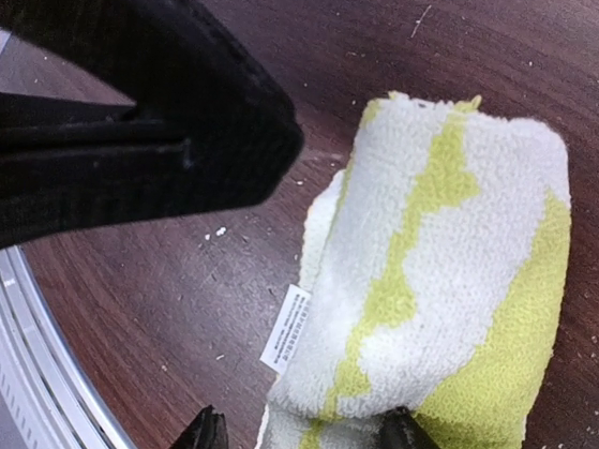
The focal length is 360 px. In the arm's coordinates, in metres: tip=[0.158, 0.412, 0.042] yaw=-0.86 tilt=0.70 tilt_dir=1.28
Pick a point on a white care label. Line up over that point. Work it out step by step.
White care label: at (281, 347)
Where the gripper would land: (302, 424)
Error right in the picture ≈ -0.021 m
Error up in the picture ≈ 0.017 m
Picture right, in the arm's axes = (cos(yaw), sin(yaw)) = (cos(-0.86), sin(-0.86)) = (0.652, -0.758)
Picture up, in the arm's axes = (-sin(yaw), cos(yaw)) = (0.758, 0.652)
Move = error right × picture right + error up × picture up = -0.021 × (0.652, -0.758) + 0.017 × (0.758, 0.652) = (-0.001, 0.027) m
Goal = tip + move = (0.158, 0.412) + (-0.001, 0.027) = (0.157, 0.439) m
Length of the move = √((-0.001)² + 0.027²) = 0.027 m
Lined up before the move (within 0.02 m)? 0.027 ≥ 0.02, so no
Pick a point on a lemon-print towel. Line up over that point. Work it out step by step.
Lemon-print towel: at (435, 259)
Where the gripper would land: (302, 424)
Error right in the picture ≈ 0.038 m
Error up in the picture ≈ 0.044 m
Picture right, in the arm's axes = (cos(yaw), sin(yaw)) = (cos(-0.86), sin(-0.86)) = (0.652, -0.758)
Picture up, in the arm's axes = (-sin(yaw), cos(yaw)) = (0.758, 0.652)
Move = error right × picture right + error up × picture up = 0.038 × (0.652, -0.758) + 0.044 × (0.758, 0.652) = (0.058, 0.000) m
Goal = tip + move = (0.158, 0.412) + (0.058, 0.000) = (0.216, 0.412) m
Length of the move = √(0.058² + 0.000²) = 0.058 m
Lined up before the move (within 0.02 m)? 0.058 ≥ 0.02, so no
